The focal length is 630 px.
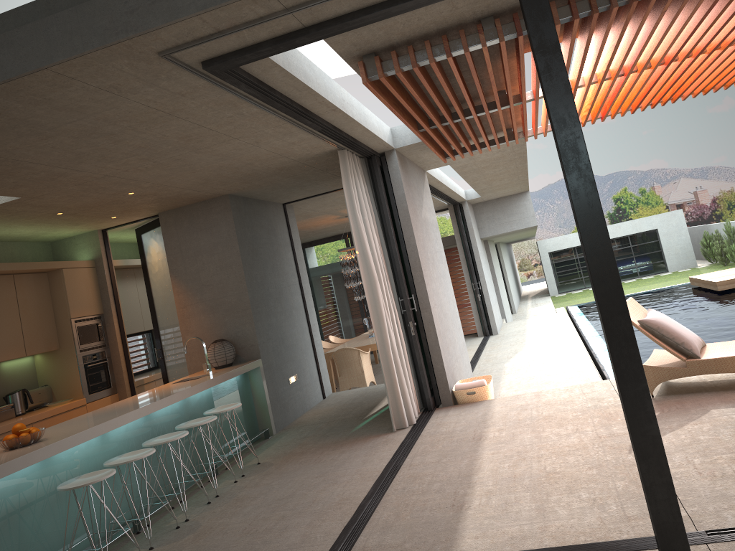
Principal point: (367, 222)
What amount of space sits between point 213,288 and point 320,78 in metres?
3.87

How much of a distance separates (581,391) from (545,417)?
2.83 feet

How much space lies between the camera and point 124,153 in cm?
516

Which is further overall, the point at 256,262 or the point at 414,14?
the point at 256,262

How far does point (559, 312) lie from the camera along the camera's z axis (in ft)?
55.2

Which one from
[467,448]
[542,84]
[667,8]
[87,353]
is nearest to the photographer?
[542,84]

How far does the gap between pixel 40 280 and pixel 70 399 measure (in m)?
1.46

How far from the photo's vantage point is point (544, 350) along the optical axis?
11257mm

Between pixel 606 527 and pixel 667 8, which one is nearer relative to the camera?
pixel 606 527

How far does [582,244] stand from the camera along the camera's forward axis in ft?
9.75

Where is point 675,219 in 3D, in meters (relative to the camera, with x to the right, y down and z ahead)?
(14.52, -0.11, 29.88)

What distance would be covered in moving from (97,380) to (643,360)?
7148 mm

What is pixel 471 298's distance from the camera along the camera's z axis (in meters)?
15.2

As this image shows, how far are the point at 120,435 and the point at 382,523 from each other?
243cm

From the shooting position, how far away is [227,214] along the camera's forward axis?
7833 millimetres

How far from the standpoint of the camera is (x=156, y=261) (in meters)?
8.53

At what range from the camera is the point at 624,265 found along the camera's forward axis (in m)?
30.5

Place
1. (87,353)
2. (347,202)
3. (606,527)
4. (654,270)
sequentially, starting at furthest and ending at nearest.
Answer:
(654,270)
(87,353)
(347,202)
(606,527)

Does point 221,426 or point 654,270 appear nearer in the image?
point 221,426

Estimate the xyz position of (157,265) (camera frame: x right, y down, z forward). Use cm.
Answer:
(-282, 58, 852)

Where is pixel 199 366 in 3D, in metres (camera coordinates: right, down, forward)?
(-2.08, 1.79, 7.85)

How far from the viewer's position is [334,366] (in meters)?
12.2

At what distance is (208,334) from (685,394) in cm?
527
